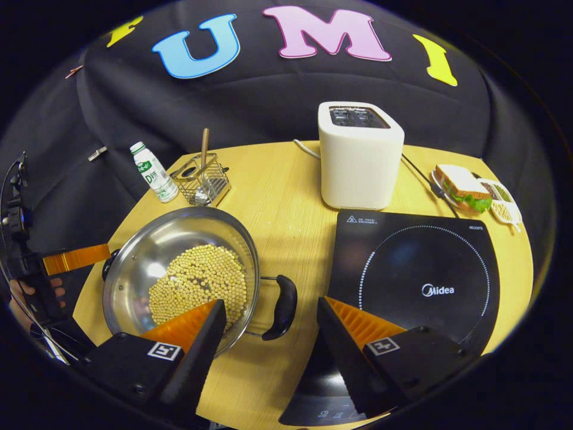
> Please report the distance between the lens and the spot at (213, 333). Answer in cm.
9.5 cm or so.
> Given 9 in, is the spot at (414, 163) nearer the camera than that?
no
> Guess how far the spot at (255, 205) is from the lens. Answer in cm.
Depth: 40.2 cm.
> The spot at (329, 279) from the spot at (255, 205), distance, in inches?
I'd say 9.1 in.
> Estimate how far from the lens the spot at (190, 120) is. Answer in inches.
Roughly 22.9 in.
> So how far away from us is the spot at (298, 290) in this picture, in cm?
It's roughly 26.1 cm from the lens.
